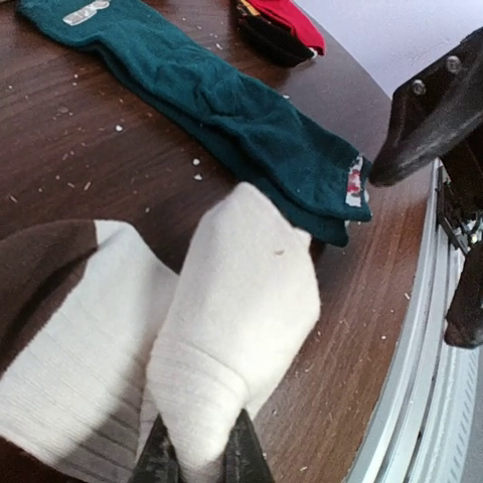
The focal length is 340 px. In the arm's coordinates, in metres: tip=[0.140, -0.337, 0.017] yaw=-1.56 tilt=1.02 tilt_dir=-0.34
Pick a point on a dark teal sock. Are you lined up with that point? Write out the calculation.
Dark teal sock: pixel (273, 146)
Going straight down, the gripper lands at: (177, 423)
Offset right in the image: about 0.047 m
Offset up in the image: about 0.138 m
Image right, in the arm's axes = (cos(yaw), sin(yaw)) = (cos(-1.56), sin(-1.56)) = (0.011, -1.000)
Image up, in the arm's axes = (-sin(yaw), cos(yaw)) = (1.000, 0.011)
Move = offset right * image right + offset up * image up = 0.047 * (0.011, -1.000) + 0.138 * (1.000, 0.011) = (0.139, -0.045) m
New position = tip + move = (0.140, -0.337) + (0.139, -0.045) = (0.279, -0.382) m
Distance to move = sqrt(0.139^2 + (-0.045)^2) = 0.146 m
Lined up (within 0.02 m)? 0.146 >= 0.02, so no
